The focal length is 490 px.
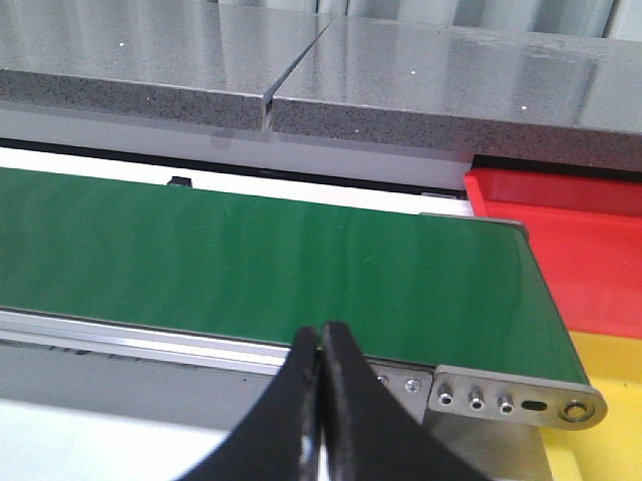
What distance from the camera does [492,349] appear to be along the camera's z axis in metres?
0.252

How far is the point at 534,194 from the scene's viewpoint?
1.726 ft

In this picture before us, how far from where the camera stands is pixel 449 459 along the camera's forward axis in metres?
0.064

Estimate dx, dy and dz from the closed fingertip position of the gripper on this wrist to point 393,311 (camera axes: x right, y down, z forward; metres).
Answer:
(0.039, 0.014, 0.157)

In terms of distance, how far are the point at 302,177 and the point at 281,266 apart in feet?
0.910

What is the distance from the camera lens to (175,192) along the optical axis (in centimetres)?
37.2

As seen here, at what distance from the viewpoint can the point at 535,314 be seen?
0.279m

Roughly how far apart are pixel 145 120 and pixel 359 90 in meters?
0.239

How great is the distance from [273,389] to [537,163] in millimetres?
498

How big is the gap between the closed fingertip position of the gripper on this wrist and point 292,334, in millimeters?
139

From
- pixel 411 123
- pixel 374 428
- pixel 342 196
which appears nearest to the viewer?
pixel 374 428

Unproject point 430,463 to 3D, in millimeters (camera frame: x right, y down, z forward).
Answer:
(14, 30, 63)

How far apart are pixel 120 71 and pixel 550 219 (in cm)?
48.7

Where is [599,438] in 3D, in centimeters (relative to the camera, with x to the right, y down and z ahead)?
(16.4, 12.2, 29.0)

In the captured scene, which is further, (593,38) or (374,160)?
(593,38)

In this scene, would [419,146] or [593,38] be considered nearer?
[419,146]

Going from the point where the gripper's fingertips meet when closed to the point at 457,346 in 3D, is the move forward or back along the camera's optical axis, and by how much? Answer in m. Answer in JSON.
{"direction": "forward", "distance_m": 0.136}

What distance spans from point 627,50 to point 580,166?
52.1cm

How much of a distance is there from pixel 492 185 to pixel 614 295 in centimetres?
16.7

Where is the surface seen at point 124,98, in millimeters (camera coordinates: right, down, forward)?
(-205, -138, 528)

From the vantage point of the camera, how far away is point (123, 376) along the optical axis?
0.882 feet

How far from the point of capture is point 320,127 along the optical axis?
0.516m

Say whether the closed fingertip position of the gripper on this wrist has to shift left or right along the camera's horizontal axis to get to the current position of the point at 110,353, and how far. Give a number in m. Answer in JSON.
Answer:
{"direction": "left", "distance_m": 0.111}

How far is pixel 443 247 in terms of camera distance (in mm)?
332

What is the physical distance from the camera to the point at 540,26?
108.3cm

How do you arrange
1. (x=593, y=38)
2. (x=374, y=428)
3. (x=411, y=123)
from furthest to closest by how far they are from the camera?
(x=593, y=38)
(x=411, y=123)
(x=374, y=428)

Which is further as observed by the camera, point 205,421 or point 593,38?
point 593,38
